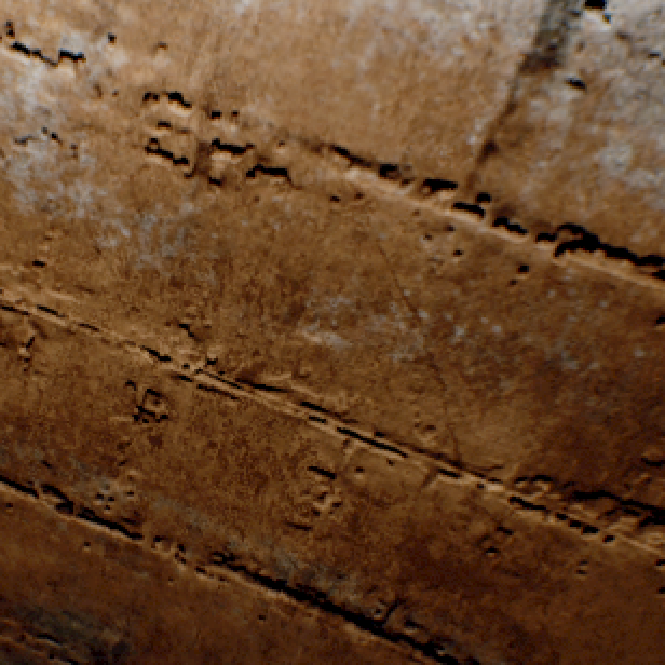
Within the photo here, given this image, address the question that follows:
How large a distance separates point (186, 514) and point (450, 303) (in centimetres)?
51

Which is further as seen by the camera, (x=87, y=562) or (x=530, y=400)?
(x=87, y=562)

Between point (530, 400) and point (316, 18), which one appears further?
point (530, 400)

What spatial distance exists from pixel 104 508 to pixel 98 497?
2 cm

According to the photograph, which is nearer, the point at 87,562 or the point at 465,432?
the point at 465,432

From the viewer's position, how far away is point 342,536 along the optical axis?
40.8 inches

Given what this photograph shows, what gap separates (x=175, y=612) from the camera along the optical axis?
1099 mm

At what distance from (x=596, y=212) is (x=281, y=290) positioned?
383 millimetres

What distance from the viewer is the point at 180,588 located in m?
1.09

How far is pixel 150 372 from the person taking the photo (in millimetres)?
985

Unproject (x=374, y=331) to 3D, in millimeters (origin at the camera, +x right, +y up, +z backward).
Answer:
(48, -1, -949)

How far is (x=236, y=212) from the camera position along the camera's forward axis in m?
0.92

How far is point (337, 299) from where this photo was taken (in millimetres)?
940

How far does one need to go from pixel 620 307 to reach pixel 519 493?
28 cm

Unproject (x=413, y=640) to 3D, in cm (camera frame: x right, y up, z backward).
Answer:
(12, -48, -108)

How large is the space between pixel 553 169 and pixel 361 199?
0.72 ft

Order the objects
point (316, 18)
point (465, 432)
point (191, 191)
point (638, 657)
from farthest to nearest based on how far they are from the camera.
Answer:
1. point (638, 657)
2. point (465, 432)
3. point (191, 191)
4. point (316, 18)

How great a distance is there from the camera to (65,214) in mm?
930

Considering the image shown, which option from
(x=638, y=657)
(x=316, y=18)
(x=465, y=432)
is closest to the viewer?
(x=316, y=18)

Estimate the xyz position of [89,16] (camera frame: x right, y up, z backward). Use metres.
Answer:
(-0.31, 0.40, -0.86)

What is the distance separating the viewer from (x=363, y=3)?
846 millimetres

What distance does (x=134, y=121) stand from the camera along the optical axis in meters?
0.89

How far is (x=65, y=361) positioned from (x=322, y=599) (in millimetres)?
543
